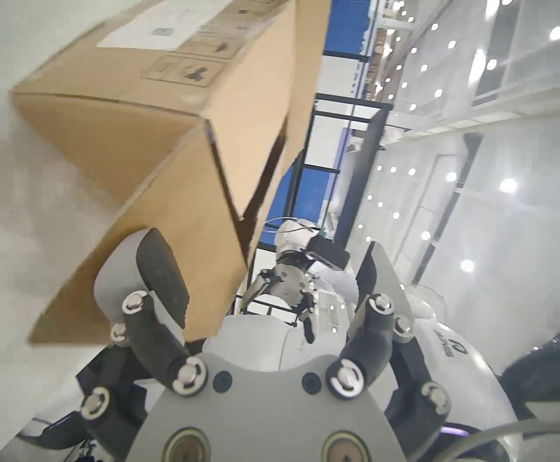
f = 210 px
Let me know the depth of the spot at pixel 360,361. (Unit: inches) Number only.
2.5
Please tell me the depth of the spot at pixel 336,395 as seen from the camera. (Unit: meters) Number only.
0.055
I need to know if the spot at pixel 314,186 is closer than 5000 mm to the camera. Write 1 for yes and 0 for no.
1
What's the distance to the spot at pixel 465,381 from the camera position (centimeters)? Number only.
31.6
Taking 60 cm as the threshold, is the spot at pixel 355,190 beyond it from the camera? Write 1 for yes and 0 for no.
1
